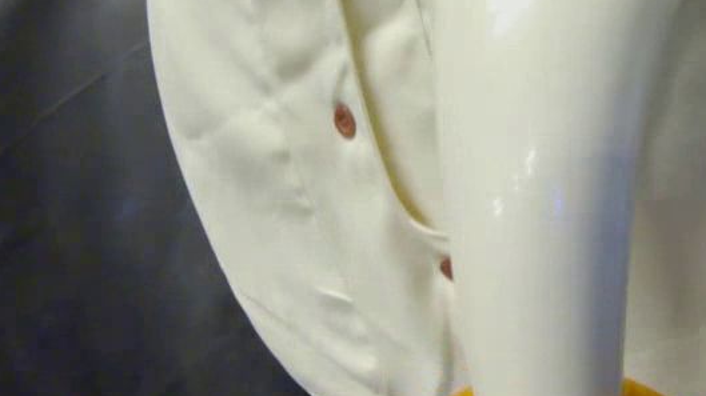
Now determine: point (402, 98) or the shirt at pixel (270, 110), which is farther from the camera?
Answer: I think the shirt at pixel (270, 110).
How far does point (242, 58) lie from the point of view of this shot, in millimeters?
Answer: Estimated at 225 mm.
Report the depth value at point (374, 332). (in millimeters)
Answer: About 241 mm.
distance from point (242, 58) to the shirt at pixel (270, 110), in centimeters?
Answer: Roughly 4.0 cm.
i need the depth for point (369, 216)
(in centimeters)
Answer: Close to 19.7 cm.
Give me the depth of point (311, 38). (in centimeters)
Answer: I'd say 18.4 cm.
